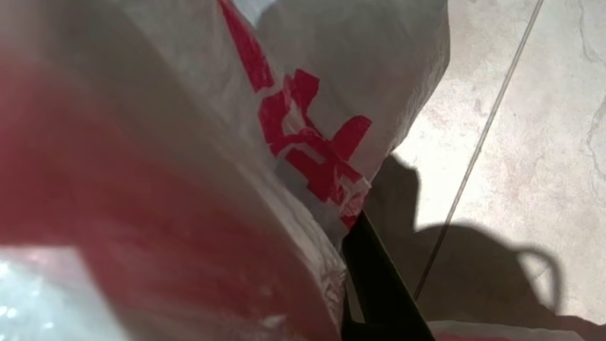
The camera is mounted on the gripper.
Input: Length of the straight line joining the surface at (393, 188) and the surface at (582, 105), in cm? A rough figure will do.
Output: 14
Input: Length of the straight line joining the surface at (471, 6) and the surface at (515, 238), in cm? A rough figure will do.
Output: 17
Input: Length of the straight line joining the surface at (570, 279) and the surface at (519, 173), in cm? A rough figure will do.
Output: 9
